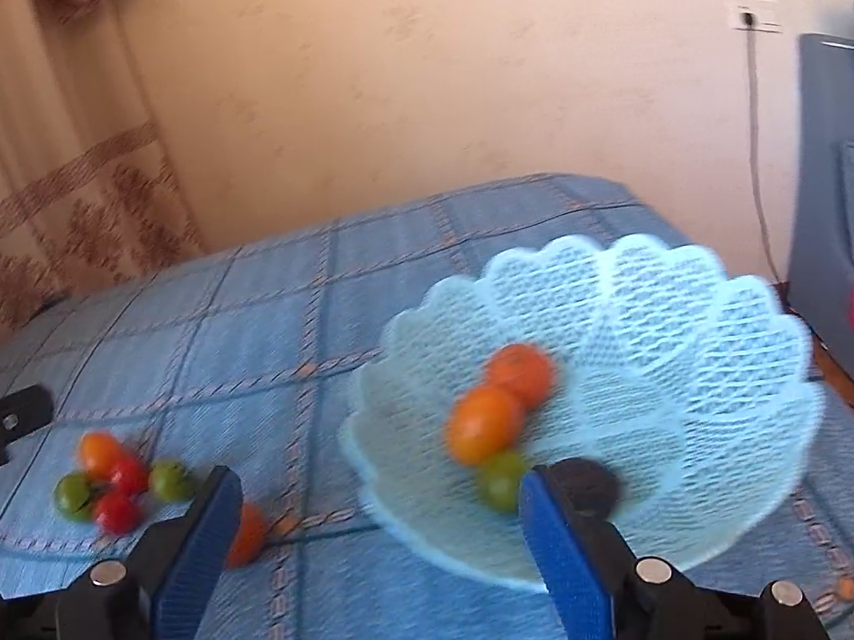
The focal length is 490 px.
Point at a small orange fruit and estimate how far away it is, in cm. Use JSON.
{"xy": [486, 422], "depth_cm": 22.0}
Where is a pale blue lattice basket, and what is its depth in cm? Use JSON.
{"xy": [682, 364], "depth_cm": 23.2}
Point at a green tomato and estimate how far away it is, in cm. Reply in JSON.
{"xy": [499, 476], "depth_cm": 20.3}
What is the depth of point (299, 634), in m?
0.20
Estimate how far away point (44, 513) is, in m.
0.29
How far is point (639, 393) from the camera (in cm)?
24.0
